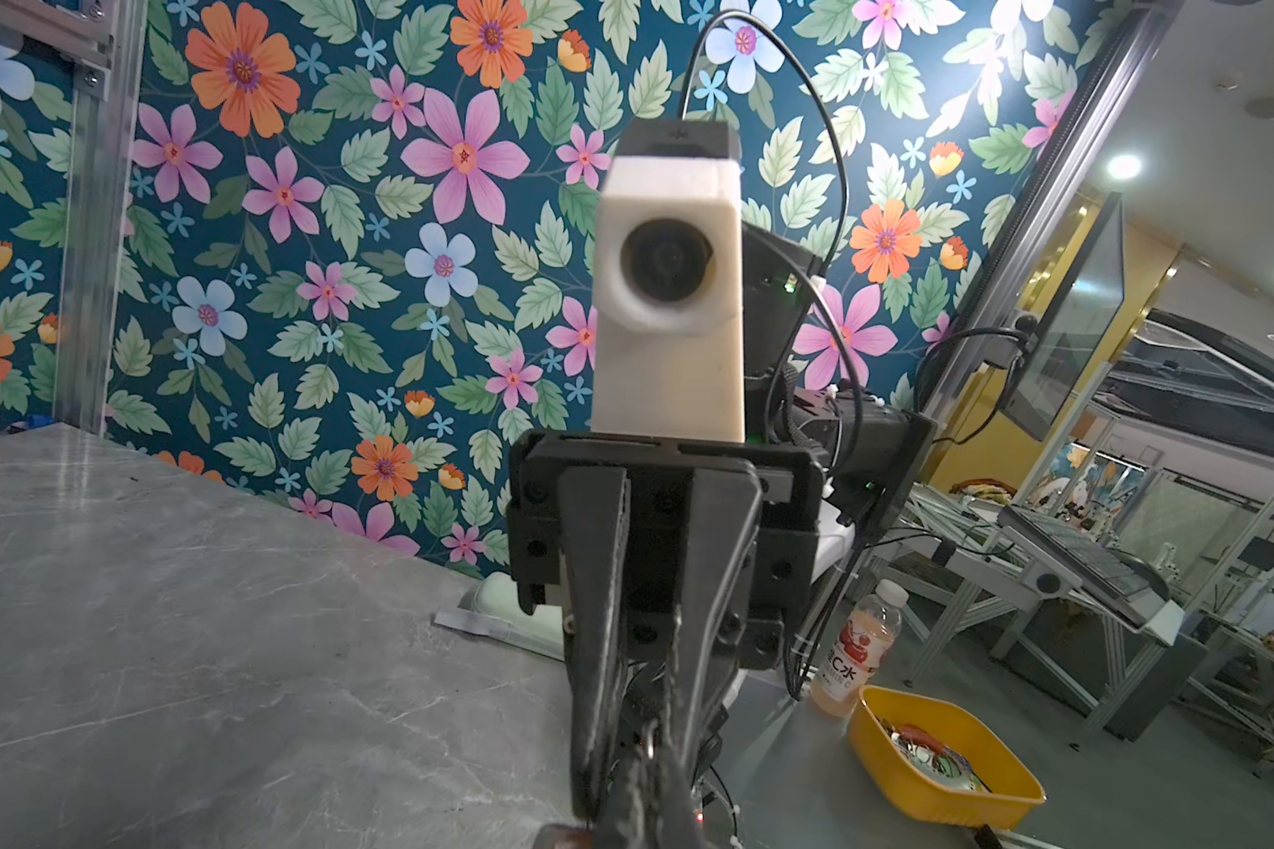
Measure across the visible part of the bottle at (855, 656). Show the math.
Real size ≈ 19.8 cm
Edges: (826, 712), (895, 584)
Size in pixels = √((895 − 826)² + (712 − 584)²) = 145 px
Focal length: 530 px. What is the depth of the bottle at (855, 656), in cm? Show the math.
Depth = focal length × real size ÷ size in pixels = 530 × 19.8 ÷ 145 = 72.4 cm
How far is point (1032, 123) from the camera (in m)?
0.621
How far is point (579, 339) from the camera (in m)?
0.690
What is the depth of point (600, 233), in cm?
12.5
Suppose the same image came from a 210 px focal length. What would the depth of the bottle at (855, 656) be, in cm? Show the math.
Depth = focal length × real size ÷ size in pixels = 210 × 19.8 ÷ 145 = 28.7 cm
